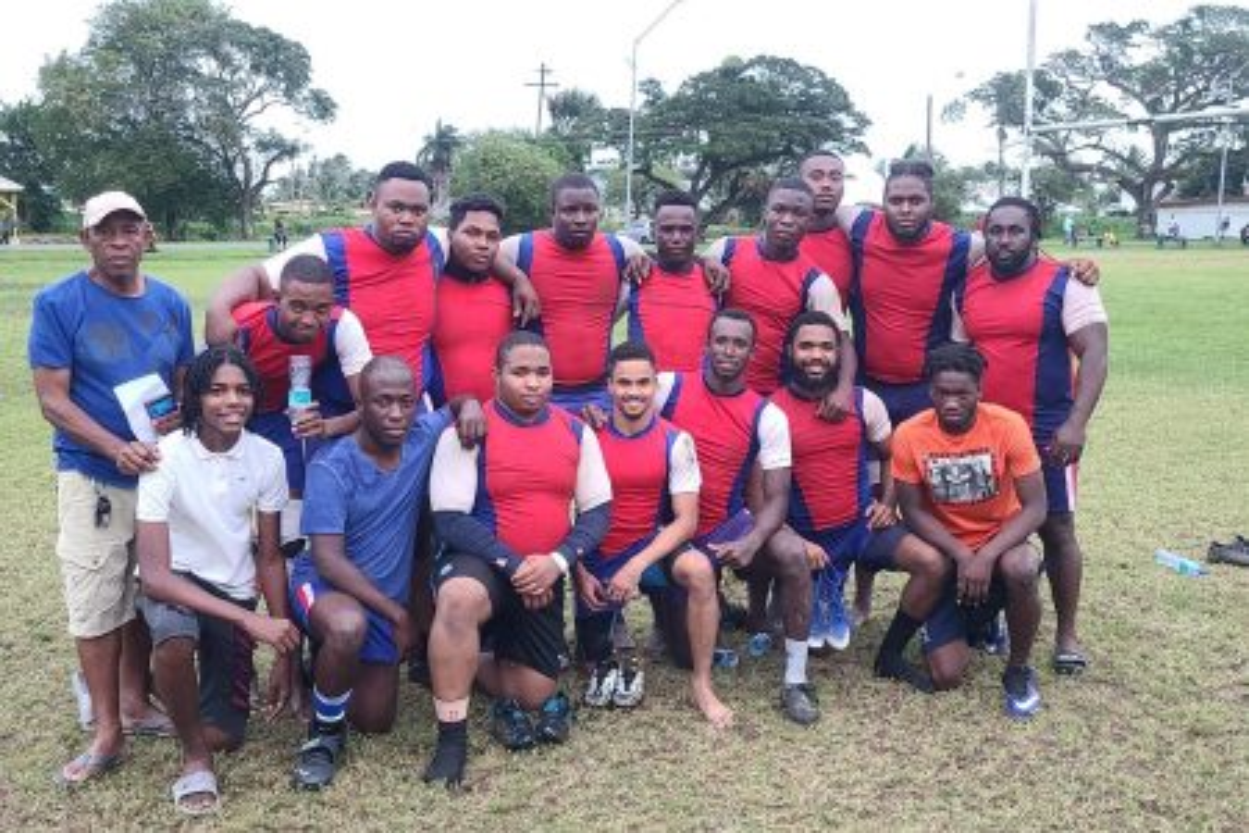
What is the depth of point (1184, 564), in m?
6.662
